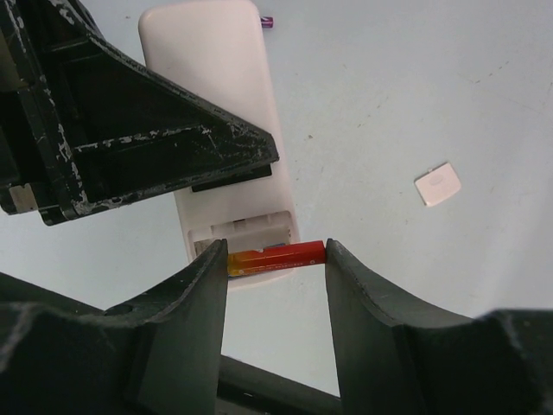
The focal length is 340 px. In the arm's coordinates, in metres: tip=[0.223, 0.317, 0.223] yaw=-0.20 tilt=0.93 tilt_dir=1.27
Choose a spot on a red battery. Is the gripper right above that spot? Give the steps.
Red battery: at (246, 263)
Spot straight below the gripper: (277, 248)
Gap right in the picture ≈ -0.014 m
Gap up in the picture ≈ -0.006 m
Picture right, in the arm's axes = (cos(yaw), sin(yaw)) = (cos(-0.20), sin(-0.20)) = (0.980, -0.199)
Picture up, in the arm's axes = (-sin(yaw), cos(yaw)) = (0.199, 0.980)
Move = gap right * picture right + gap up * picture up = -0.014 * (0.980, -0.199) + (-0.006) * (0.199, 0.980) = (-0.015, -0.003) m
Target = tip + move = (0.223, 0.317) + (-0.015, -0.003) = (0.208, 0.314) m
Distance to move = sqrt((-0.015)^2 + (-0.003)^2) = 0.015 m
Lined up (within 0.02 m)? 0.015 < 0.02, so yes
